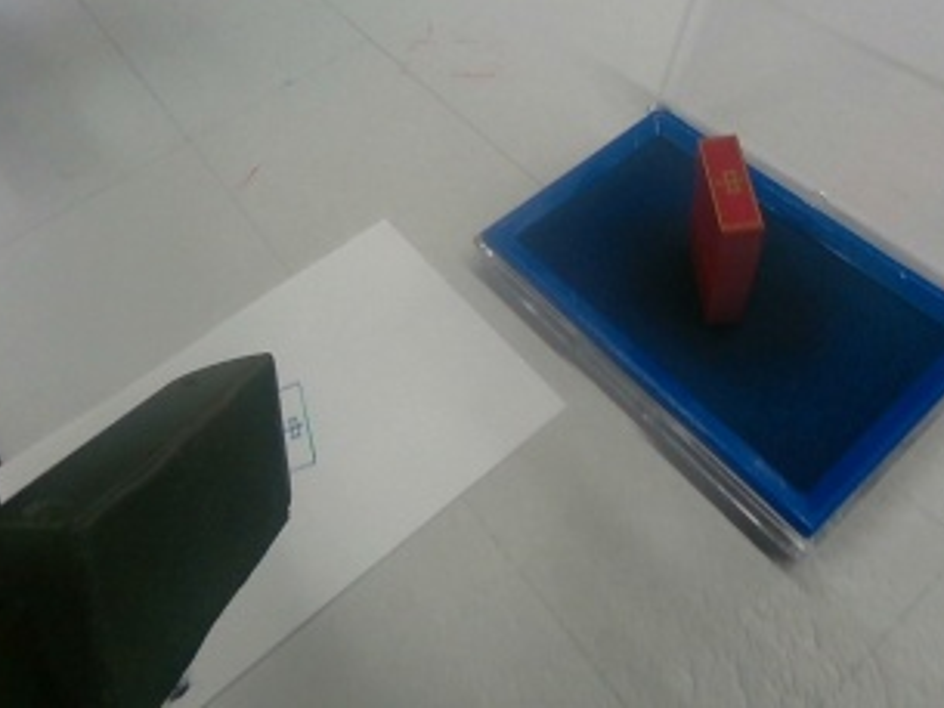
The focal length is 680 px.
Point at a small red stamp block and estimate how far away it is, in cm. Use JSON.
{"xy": [728, 227], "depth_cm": 15.9}
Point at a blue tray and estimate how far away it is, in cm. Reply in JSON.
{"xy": [790, 391], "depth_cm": 18.2}
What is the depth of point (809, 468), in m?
0.17
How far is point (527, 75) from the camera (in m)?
0.28
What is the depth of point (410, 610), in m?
0.18
